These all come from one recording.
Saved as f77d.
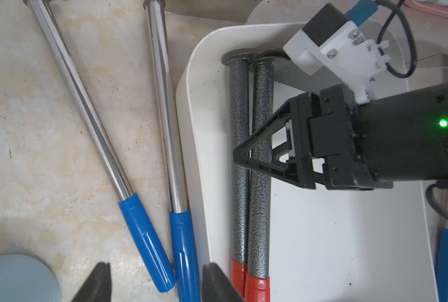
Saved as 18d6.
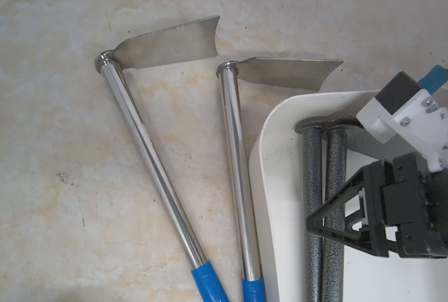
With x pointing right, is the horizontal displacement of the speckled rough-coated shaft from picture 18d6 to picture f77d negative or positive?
negative
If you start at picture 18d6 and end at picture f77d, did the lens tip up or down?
down
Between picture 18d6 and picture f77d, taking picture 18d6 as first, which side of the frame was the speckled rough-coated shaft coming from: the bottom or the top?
the bottom
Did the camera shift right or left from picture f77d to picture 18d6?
left
